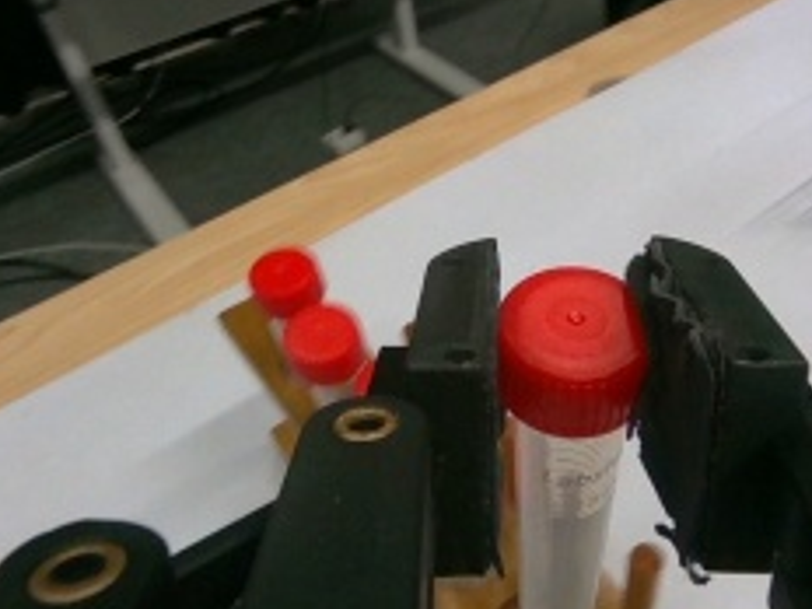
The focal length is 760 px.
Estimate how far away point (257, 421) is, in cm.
35.0
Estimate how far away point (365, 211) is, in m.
0.498
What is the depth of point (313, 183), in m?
0.526
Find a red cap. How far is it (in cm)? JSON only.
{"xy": [575, 358], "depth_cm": 8.9}
